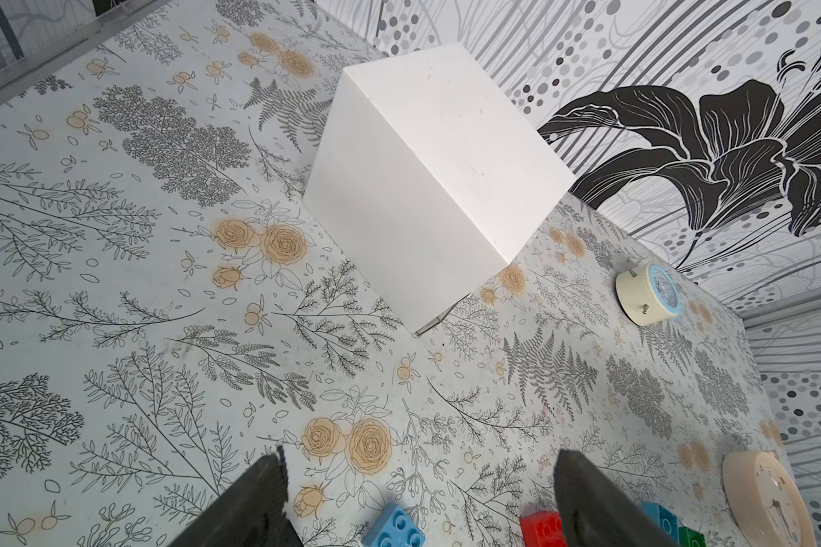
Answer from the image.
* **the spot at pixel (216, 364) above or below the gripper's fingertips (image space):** Above
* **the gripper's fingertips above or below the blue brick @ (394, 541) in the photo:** Above
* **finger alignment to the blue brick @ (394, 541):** Left: 1.5 cm / down: 17.9 cm
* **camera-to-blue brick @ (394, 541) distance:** 24.1 cm
